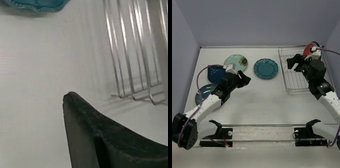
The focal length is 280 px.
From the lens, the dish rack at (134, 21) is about 53.3 cm away.
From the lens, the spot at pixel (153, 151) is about 7.8 cm away.
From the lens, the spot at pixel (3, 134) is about 29.8 cm away.
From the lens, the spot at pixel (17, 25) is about 32.3 cm away.
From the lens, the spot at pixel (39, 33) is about 34.9 cm away.
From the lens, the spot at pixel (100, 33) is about 44.9 cm away.
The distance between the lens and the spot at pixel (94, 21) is 43.8 cm.
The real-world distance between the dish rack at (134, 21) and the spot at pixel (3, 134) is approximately 34.2 cm.
